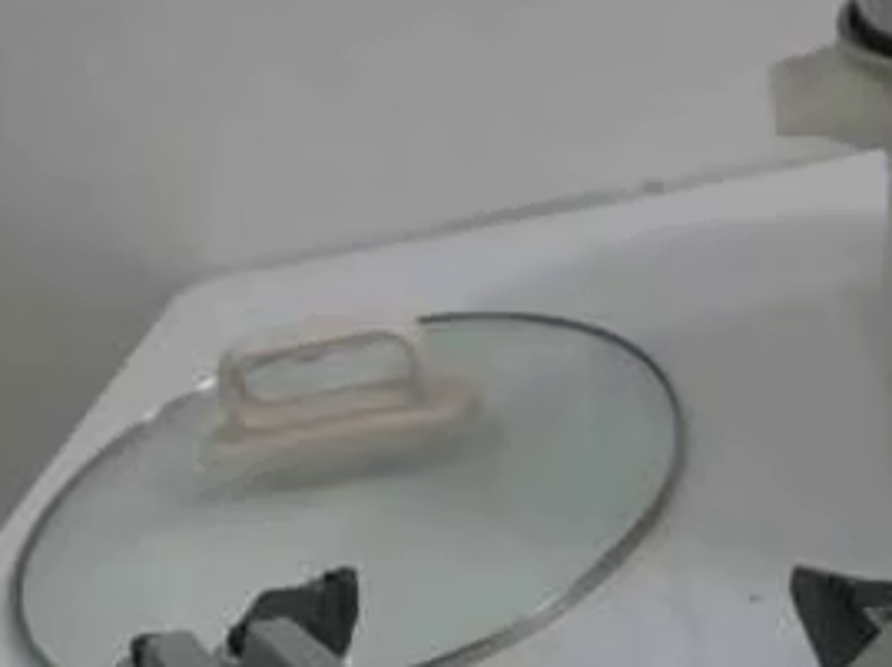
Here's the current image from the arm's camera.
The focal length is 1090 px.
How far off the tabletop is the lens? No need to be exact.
240 millimetres

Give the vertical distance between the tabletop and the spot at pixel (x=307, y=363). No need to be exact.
42 millimetres

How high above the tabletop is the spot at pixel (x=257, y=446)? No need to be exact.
26 millimetres

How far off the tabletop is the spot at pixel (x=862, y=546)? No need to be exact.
0 millimetres

